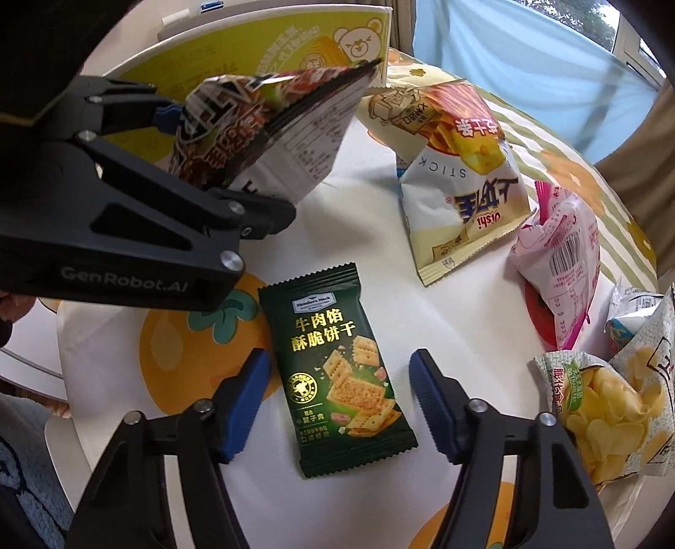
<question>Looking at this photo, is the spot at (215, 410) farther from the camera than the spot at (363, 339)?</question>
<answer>No</answer>
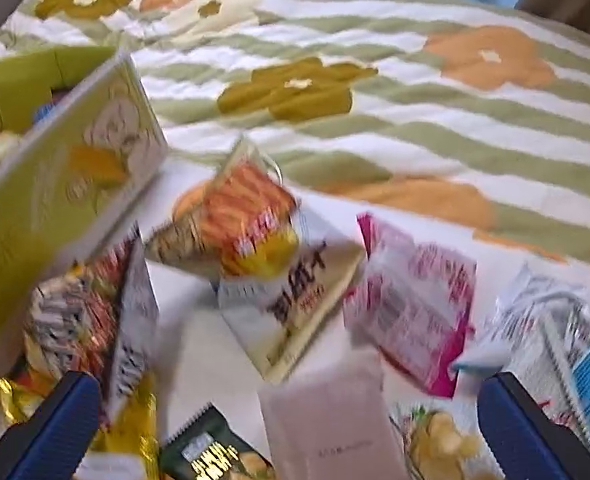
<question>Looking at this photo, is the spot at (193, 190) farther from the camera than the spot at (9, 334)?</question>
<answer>Yes</answer>
